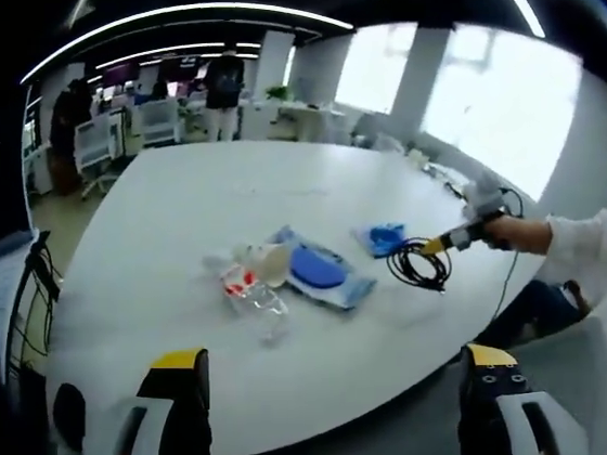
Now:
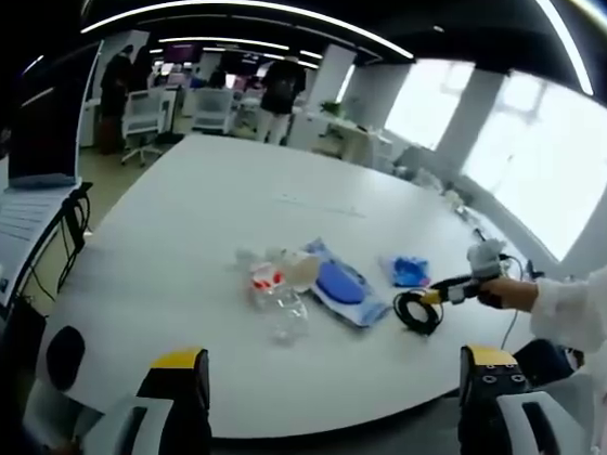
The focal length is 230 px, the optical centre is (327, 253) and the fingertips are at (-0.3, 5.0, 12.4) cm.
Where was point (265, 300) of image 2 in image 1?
[240, 304]
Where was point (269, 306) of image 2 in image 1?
[246, 309]
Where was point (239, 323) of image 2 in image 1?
[221, 333]
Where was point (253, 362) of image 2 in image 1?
[243, 372]
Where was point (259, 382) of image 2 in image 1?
[255, 392]
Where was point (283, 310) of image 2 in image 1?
[261, 311]
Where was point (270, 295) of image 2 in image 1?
[244, 298]
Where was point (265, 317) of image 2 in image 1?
[245, 322]
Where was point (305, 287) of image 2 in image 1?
[280, 281]
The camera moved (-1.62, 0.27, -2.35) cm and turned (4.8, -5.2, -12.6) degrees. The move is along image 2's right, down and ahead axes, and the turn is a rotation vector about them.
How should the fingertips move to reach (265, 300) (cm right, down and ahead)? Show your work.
Same point in image 1: (240, 304)
Lens distortion: too large to triangulate
Estimated depth ≈ 32.6 cm
Right of the camera ≈ -9.2 cm
Down from the camera ≈ 6.8 cm
Offset = (right, down, depth) − fingertips = (-9.2, 6.8, 32.6) − (-0.3, 5.0, 12.4) = (-8.9, 1.8, 20.2) cm
Between the fingers? no
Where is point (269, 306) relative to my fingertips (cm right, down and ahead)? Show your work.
Same point in image 1: (246, 309)
Lens distortion: too large to triangulate
Estimated depth ≈ 33.3 cm
Right of the camera ≈ -8.8 cm
Down from the camera ≈ 7.8 cm
Offset = (right, down, depth) − fingertips = (-8.8, 7.8, 33.3) − (-0.3, 5.0, 12.4) = (-8.5, 2.8, 20.9) cm
Between the fingers? no
